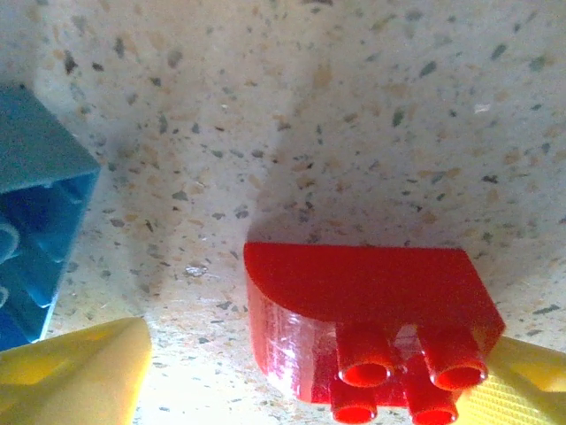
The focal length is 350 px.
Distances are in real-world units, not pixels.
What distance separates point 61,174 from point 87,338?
0.046 metres

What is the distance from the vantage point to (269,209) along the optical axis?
6.9 cm

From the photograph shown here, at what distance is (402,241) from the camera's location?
72 mm

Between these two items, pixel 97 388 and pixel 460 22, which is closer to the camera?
pixel 460 22

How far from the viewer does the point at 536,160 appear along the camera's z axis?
6.0cm

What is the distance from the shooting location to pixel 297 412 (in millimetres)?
121

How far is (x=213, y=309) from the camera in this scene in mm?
89

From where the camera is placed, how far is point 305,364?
67 millimetres

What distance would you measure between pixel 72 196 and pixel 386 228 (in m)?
0.058

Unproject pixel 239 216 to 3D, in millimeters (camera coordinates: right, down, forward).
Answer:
(-9, 1, 70)

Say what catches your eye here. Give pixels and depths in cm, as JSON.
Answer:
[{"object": "red lego", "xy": [363, 323], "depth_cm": 5.8}, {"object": "blue lego", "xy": [36, 238], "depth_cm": 6.3}]

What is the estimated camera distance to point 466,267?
2.67 inches

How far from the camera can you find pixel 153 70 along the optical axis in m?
0.054

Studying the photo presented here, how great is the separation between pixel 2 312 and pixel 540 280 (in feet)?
0.415

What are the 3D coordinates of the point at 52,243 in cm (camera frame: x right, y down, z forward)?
(-4.2, 0.6, 6.3)

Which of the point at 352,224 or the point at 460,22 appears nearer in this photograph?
the point at 460,22

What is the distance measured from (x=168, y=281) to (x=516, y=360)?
0.077 meters

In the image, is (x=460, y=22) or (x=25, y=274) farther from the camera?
(x=25, y=274)
